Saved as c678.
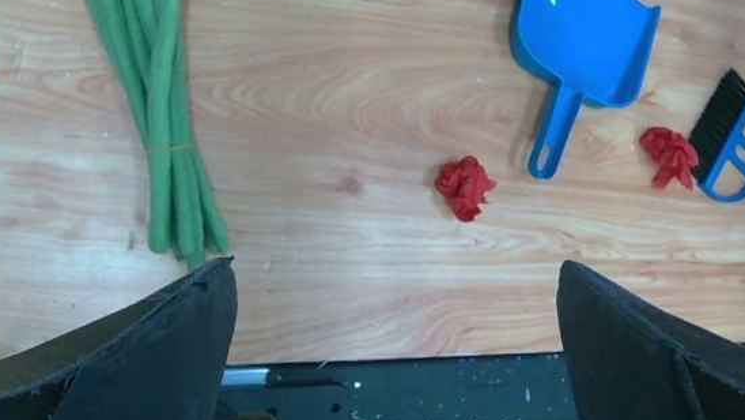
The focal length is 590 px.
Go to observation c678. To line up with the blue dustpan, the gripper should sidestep right.
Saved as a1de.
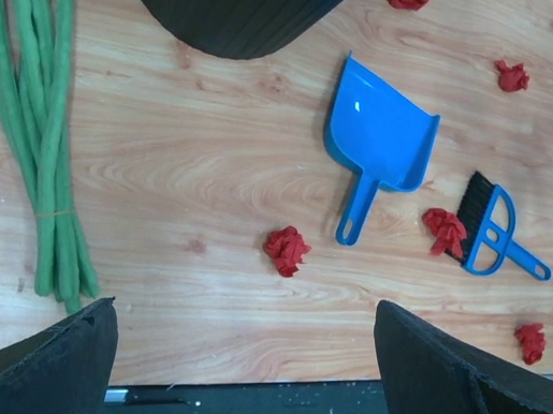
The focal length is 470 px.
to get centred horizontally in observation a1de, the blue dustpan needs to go left.
